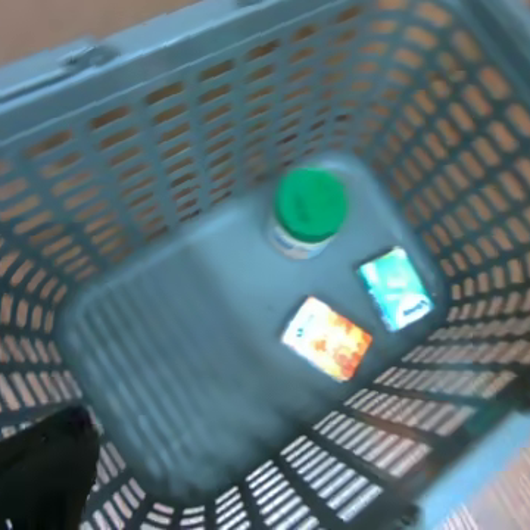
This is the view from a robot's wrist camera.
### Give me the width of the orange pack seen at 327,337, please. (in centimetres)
Looks like 7.6 centimetres.

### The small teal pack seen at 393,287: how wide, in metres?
0.054 metres wide.

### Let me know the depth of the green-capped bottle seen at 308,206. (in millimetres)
That's 428 millimetres.

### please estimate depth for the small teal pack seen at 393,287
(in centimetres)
The camera is 48.6 centimetres from the small teal pack seen at 393,287.

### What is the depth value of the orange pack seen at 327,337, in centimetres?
I'd estimate 46.0 centimetres.

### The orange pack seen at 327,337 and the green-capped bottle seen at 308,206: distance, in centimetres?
Just about 12.7 centimetres.

